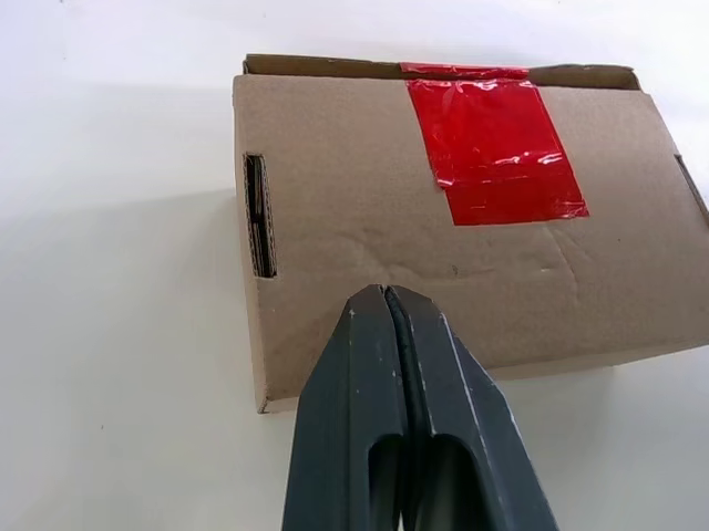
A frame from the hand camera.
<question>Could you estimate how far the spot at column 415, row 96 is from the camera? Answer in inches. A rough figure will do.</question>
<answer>Roughly 5 inches.</answer>
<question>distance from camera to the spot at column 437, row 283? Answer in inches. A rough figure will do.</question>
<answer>Roughly 4 inches.</answer>
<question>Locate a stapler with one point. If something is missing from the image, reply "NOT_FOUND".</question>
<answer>NOT_FOUND</answer>
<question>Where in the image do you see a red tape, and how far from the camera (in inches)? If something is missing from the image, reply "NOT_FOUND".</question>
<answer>column 495, row 139, 5 inches</answer>
